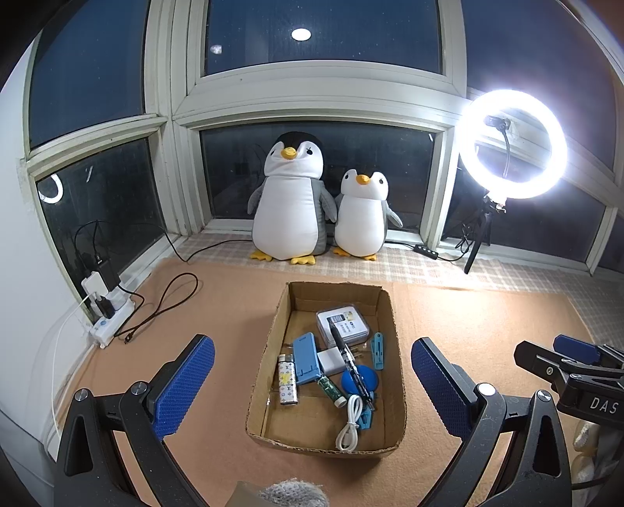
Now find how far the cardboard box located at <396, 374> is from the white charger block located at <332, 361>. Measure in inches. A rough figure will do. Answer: 4 in
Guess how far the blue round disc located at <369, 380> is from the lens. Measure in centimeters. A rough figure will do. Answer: 29 cm
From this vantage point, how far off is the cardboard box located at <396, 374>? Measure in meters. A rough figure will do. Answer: 0.27 m
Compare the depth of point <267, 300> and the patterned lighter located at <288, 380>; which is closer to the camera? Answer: the patterned lighter located at <288, 380>
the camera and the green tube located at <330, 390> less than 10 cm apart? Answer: no
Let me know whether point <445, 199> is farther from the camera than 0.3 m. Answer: yes
